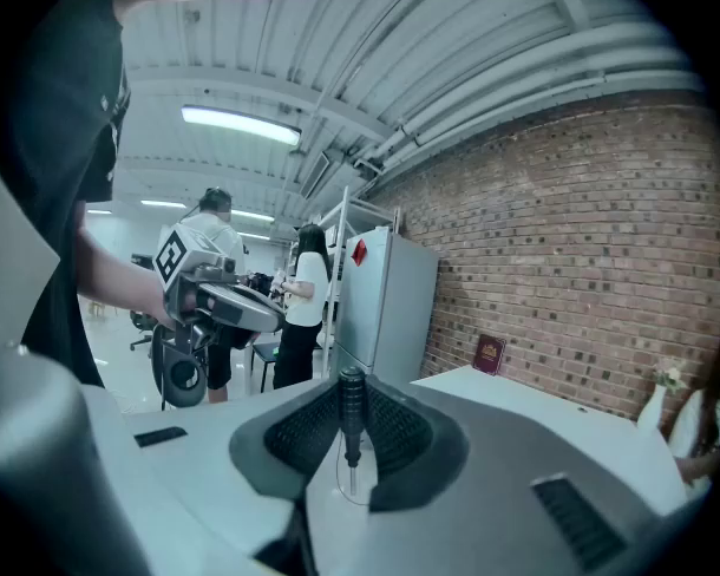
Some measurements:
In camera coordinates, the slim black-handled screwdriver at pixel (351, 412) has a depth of 4 in.
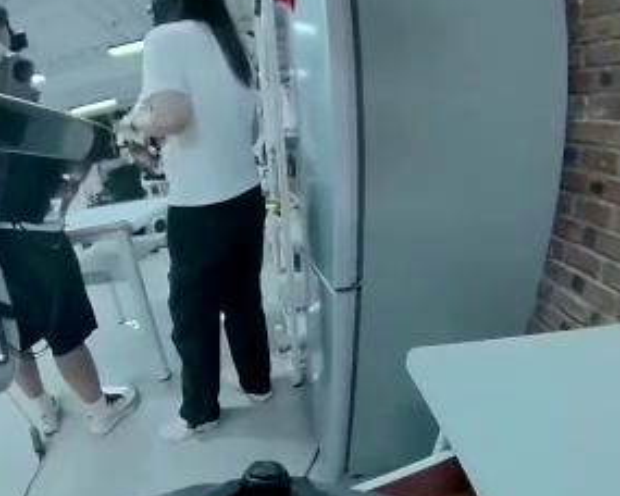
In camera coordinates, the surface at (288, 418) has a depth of 45 in.
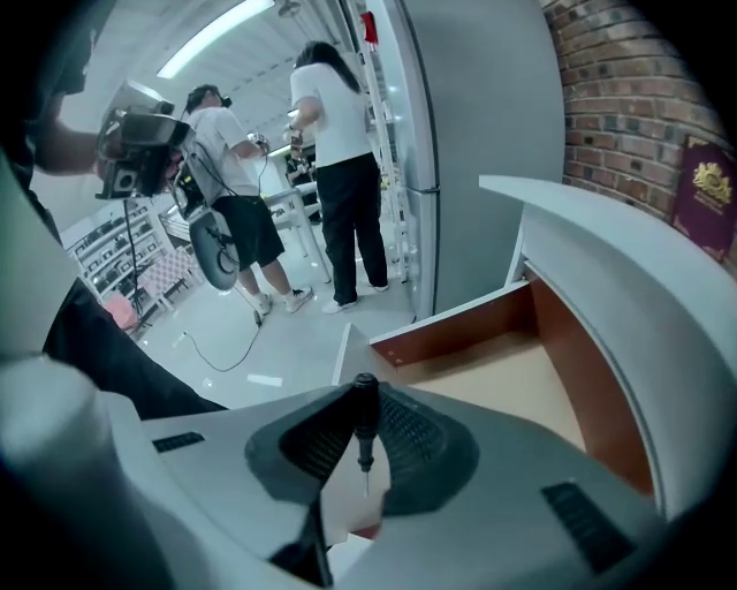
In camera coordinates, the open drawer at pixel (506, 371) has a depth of 8 in.
